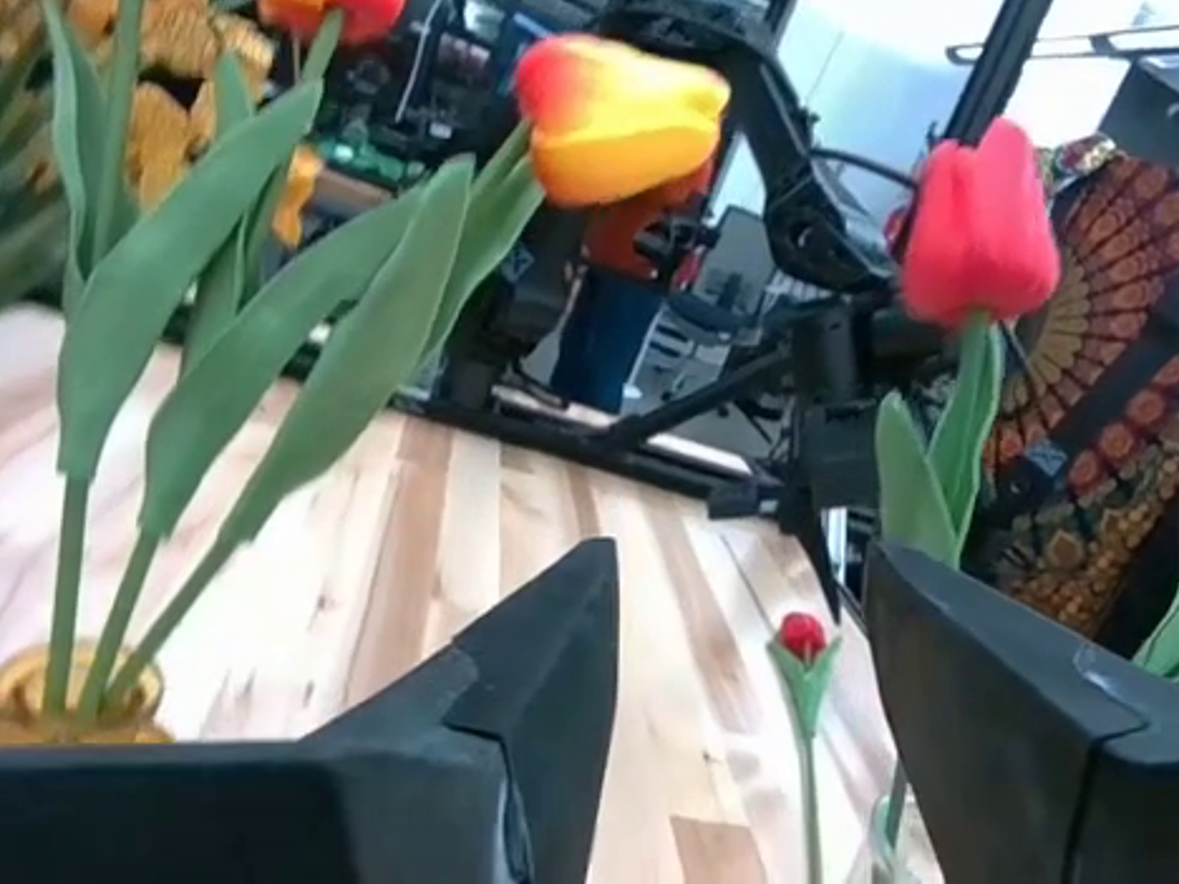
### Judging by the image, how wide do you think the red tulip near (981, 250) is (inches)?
1.1 inches

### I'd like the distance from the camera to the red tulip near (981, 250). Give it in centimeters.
17.1 centimeters

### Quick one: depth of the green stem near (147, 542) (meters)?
0.190 meters

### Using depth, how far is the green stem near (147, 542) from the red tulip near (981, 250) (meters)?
0.200 meters

